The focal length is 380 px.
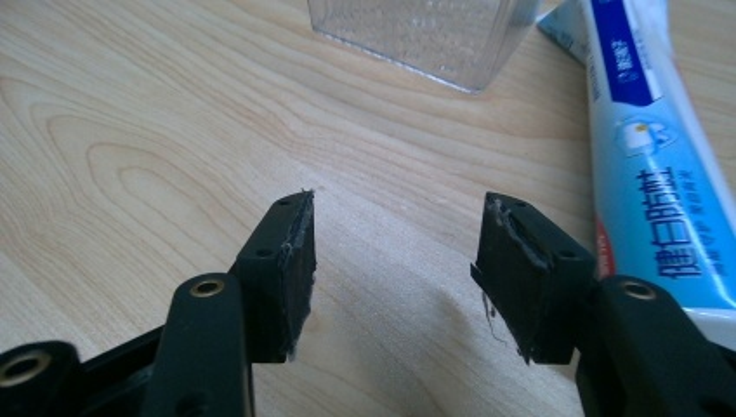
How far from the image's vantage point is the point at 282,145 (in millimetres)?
158

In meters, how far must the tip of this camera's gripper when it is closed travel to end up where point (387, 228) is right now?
0.024

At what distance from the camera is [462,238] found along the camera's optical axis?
0.134 m

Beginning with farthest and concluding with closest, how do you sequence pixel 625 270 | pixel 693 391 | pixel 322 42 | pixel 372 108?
pixel 322 42, pixel 372 108, pixel 625 270, pixel 693 391

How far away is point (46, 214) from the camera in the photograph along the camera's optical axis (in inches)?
5.51

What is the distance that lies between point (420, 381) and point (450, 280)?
0.109 feet

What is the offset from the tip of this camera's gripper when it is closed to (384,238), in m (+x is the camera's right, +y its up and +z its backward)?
(-0.003, -0.004, -0.021)

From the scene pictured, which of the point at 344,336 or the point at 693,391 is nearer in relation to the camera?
the point at 693,391

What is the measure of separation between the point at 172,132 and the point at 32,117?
67 mm

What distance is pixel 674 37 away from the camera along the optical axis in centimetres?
20.0

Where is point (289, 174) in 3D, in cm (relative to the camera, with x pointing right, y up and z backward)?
(-3.1, 1.3, -15.0)

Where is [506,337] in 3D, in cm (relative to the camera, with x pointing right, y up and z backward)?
(4.3, -4.0, -11.5)

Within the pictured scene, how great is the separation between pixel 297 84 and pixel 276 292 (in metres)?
0.132

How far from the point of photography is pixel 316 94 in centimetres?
17.4

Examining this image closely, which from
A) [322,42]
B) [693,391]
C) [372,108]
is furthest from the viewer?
[322,42]

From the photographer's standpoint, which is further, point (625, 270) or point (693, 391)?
point (625, 270)

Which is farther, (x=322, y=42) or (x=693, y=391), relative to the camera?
(x=322, y=42)

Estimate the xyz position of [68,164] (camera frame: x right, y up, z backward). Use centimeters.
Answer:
(-12.2, 1.8, -15.3)

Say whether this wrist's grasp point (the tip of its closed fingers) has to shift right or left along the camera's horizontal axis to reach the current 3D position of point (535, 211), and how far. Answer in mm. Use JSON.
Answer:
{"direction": "right", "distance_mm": 31}

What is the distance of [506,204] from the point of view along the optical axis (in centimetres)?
9.3

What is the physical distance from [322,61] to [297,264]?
0.452 ft

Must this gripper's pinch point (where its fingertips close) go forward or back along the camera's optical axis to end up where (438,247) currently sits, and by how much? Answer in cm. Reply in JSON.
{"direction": "forward", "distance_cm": 2.0}

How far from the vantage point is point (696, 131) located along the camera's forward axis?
0.361 feet

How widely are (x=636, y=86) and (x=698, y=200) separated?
0.146 feet

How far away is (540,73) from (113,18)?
0.233m

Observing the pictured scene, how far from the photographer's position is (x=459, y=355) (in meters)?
0.113

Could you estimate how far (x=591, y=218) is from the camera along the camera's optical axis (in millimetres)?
138
